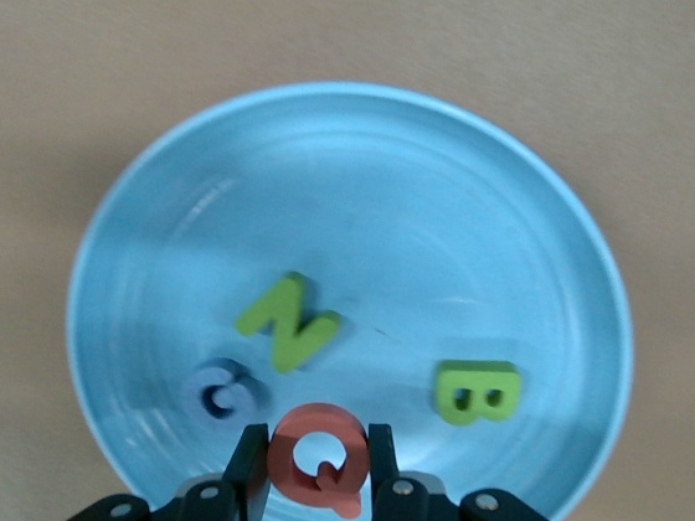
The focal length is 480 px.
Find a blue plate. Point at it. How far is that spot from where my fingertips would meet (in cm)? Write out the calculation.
Where the fingertips would meet: pixel (317, 452), depth ≈ 16.4 cm
Blue plate: pixel (430, 231), depth ≈ 17.0 cm
Ahead = object depth - fingertip depth = 17.0 - 16.4 = 0.6 cm
Right of the fingertips ≈ 3.9 cm
Down from the fingertips ≈ -7.6 cm
Straight-line distance = √(ahead² + right² + down²) = √(0.6² + 3.9² + (-7.6)²) = 8.6 cm
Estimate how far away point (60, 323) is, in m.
0.199
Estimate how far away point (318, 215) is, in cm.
17.2
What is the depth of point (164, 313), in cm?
18.6
